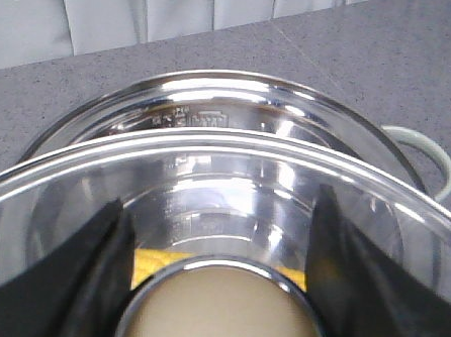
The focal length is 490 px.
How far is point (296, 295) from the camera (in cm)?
10.2
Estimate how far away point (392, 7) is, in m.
0.759
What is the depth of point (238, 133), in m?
0.197
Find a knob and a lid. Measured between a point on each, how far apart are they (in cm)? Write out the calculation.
Knob: at (221, 336), depth ≈ 9.5 cm
Lid: at (211, 215), depth ≈ 20.6 cm
Offset in the image plane ≈ 0.8 cm
Depth offset = 20.6 - 9.5 = 11.1 cm
Straight-line distance = sqrt(offset in the image plane^2 + depth offset^2) = sqrt(0.8^2 + 11.1^2) = 11.1 cm
